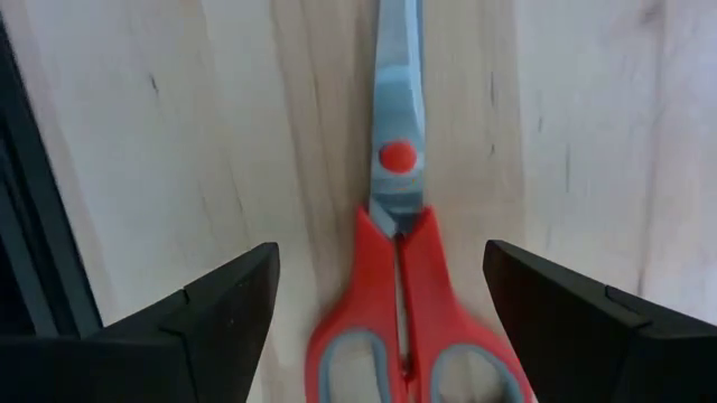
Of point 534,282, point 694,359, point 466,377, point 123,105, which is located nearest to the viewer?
point 694,359

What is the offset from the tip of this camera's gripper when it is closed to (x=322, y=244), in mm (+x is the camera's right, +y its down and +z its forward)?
(-22, -4, 8)

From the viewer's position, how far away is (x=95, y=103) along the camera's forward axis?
104 millimetres

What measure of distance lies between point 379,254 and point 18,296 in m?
0.11

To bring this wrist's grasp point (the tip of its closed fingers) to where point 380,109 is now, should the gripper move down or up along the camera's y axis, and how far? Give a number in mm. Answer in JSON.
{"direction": "up", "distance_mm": 44}

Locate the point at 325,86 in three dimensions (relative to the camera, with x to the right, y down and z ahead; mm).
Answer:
(-9, -33, 107)

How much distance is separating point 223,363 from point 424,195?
0.238ft

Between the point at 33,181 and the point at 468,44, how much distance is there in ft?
0.44

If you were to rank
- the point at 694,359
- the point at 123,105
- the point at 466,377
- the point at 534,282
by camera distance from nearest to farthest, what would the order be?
the point at 694,359 → the point at 534,282 → the point at 123,105 → the point at 466,377

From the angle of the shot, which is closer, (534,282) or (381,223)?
(534,282)

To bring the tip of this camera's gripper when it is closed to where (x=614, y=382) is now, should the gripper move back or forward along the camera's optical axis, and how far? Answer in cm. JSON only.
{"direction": "back", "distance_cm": 4.7}

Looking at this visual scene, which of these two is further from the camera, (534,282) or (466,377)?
(466,377)

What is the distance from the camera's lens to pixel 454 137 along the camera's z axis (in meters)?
0.11

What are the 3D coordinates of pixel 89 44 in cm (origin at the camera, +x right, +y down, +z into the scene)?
(-7.5, -4.3, 10.1)

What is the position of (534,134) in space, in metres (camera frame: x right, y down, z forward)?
(0.055, -0.020, 0.113)

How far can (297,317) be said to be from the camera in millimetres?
121

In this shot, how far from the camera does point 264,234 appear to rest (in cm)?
11.5

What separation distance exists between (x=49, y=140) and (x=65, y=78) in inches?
0.74

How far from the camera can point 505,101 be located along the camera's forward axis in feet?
0.36

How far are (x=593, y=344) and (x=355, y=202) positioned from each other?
0.229ft

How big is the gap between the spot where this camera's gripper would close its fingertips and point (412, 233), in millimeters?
10

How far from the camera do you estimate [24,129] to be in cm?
10.4

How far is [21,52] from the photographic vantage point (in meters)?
0.10

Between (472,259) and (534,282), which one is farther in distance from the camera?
(472,259)

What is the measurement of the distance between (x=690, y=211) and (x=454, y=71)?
0.09 meters

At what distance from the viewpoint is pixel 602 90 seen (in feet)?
0.36

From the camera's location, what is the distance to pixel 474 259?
4.73 inches
